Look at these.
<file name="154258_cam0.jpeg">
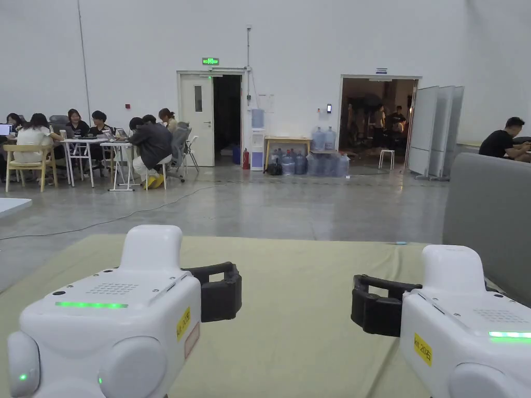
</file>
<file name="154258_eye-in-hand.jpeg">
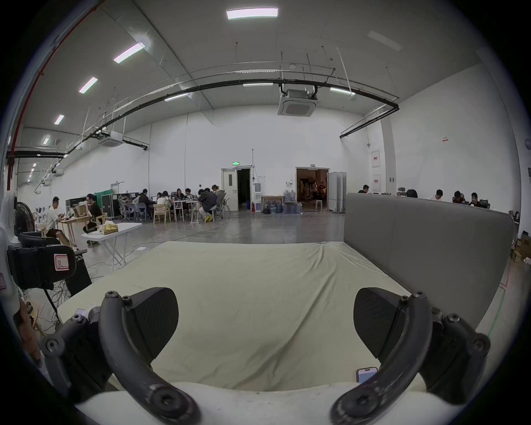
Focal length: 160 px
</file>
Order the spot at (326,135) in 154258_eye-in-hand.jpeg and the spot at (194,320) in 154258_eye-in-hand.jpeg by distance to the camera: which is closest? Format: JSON {"answer": "spot at (194,320) in 154258_eye-in-hand.jpeg"}
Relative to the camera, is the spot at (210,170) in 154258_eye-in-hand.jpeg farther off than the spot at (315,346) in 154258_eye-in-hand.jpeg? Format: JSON {"answer": true}
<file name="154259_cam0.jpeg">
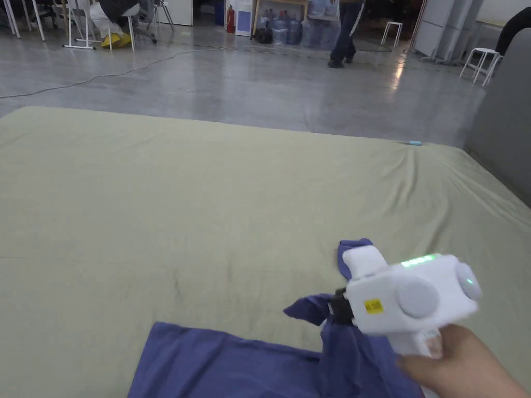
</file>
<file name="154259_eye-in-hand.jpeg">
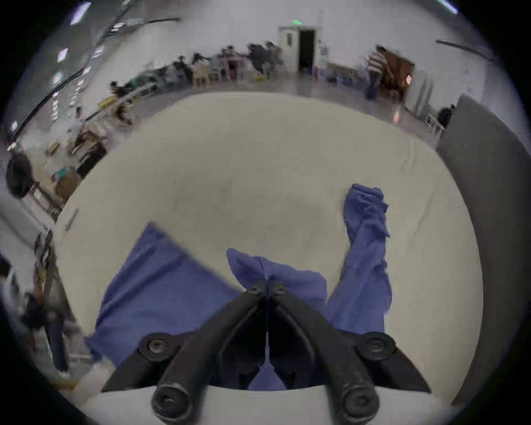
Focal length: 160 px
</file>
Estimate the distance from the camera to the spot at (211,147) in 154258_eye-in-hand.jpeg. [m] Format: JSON {"answer_m": 6.46}
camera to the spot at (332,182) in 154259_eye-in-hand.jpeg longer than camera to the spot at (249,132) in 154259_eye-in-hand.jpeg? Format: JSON {"answer": false}
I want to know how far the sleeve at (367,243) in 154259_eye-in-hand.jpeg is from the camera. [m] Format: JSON {"answer_m": 0.28}
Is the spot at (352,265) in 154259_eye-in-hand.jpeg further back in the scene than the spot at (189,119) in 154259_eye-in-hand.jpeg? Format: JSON {"answer": false}
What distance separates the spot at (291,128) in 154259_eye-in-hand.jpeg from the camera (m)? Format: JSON {"answer_m": 0.57}
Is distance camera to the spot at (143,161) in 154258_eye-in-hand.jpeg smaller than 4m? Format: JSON {"answer": false}
